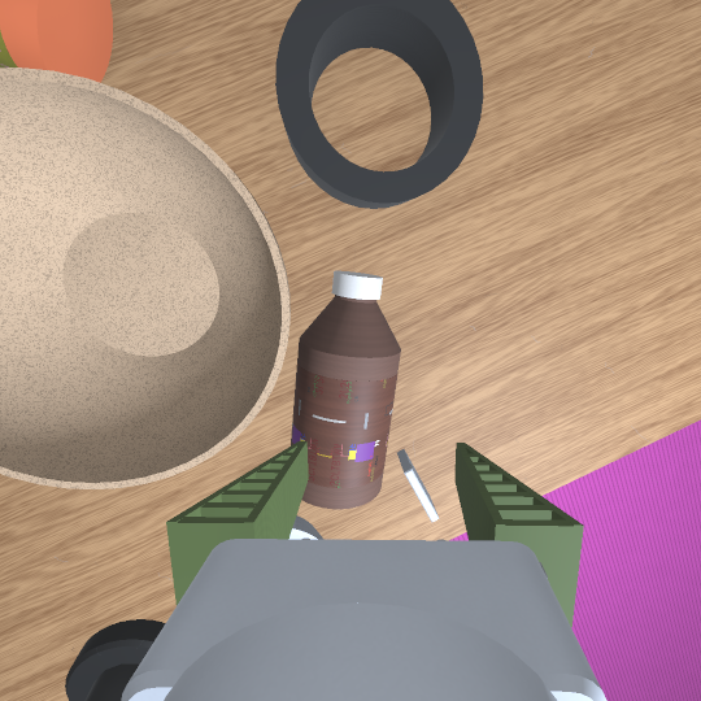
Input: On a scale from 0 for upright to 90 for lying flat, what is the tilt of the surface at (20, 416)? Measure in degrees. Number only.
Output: 23
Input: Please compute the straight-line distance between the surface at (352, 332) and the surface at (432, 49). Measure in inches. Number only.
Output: 6.3
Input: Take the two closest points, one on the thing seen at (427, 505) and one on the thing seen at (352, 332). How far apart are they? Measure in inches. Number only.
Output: 0.6
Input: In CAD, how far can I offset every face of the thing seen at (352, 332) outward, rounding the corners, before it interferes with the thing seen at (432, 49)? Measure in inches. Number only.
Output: 1.6
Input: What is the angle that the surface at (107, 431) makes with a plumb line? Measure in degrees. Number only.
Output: 29
